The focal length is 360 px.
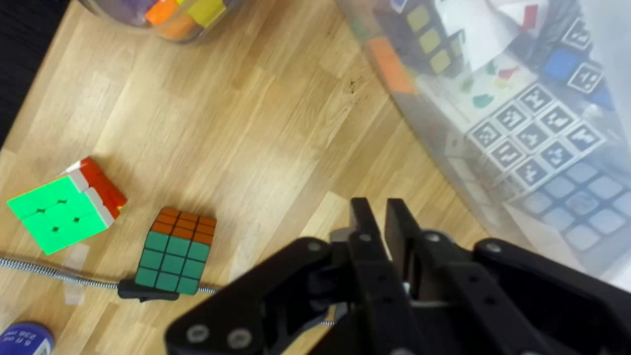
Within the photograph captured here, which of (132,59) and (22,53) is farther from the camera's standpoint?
(22,53)

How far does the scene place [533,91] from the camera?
0.739ft

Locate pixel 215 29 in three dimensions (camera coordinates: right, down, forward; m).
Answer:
(-0.091, -0.134, 0.325)

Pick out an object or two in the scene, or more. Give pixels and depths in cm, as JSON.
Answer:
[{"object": "green-faced puzzle cube", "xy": [172, 261], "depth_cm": 32.5}]

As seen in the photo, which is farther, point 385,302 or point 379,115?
point 379,115

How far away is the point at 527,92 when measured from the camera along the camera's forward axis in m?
0.225

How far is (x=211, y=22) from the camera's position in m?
0.281

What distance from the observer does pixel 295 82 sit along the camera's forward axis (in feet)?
1.147

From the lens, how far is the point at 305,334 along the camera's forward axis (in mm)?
116

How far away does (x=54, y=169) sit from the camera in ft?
1.108

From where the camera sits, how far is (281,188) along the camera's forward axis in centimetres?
38.0

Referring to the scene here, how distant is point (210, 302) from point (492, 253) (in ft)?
0.290

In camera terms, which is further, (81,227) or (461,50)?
(81,227)

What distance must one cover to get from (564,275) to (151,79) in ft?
1.103

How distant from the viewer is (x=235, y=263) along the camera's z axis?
0.397 m

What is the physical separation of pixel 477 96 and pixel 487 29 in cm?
4.2

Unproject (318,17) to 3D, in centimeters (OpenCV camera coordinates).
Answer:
(0.3, -15.1, 33.6)

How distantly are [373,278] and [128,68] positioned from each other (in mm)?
317
